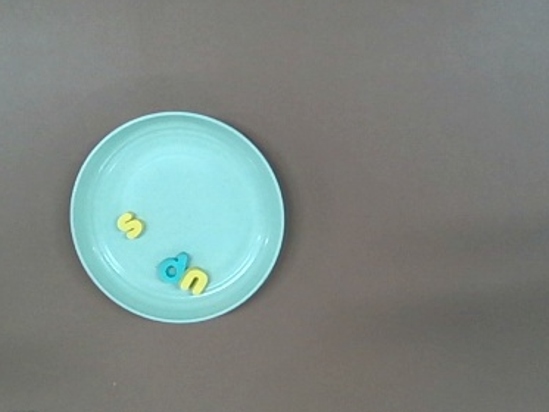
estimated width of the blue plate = 19.7 centimetres
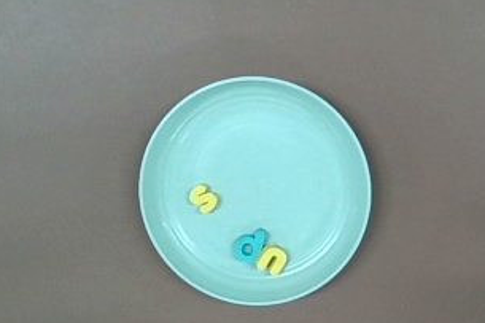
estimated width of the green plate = 19.6 centimetres
